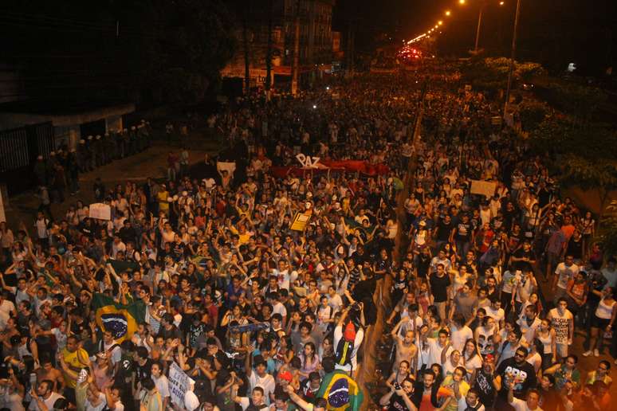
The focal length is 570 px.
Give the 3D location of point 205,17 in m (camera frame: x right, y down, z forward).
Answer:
(-5.88, -10.69, 32.19)

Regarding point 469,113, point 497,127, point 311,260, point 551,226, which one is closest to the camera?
point 311,260

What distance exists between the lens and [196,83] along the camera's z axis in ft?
104

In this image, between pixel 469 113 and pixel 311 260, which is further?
pixel 469 113

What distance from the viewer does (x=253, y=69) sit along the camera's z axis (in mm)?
57750

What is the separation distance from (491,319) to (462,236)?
13.4 feet

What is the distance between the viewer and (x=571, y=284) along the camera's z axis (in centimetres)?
948

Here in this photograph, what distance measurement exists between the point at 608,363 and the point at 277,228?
6790 mm

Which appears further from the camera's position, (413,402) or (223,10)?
(223,10)

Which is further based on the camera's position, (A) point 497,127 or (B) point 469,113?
(B) point 469,113

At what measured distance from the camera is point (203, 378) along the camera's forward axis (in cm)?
679

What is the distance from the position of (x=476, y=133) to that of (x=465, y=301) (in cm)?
1564

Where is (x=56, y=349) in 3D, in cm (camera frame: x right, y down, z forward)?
(-342, 195, 766)

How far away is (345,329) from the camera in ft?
25.4

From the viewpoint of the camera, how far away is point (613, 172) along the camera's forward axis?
13.0 meters

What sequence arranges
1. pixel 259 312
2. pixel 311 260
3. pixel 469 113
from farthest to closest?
pixel 469 113 → pixel 311 260 → pixel 259 312

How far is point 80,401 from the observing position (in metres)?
6.66

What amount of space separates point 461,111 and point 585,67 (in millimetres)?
24135

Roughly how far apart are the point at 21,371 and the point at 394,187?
10.3m

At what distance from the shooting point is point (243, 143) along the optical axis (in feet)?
84.6

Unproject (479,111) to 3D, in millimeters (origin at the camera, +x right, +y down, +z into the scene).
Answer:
(9668, -5341, 31969)

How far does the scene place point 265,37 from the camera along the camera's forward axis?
63.3 metres

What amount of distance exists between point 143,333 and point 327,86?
183ft
